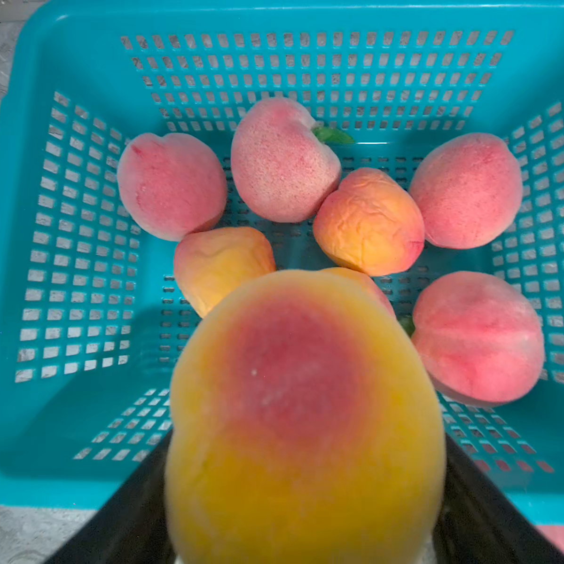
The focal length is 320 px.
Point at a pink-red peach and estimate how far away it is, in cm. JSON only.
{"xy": [468, 181], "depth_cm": 20.0}
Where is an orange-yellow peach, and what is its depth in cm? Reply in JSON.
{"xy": [261, 408], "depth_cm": 7.4}
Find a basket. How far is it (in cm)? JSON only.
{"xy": [82, 320], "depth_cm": 22.0}
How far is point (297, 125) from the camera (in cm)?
21.0
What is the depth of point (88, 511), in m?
0.247
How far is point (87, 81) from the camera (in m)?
0.216
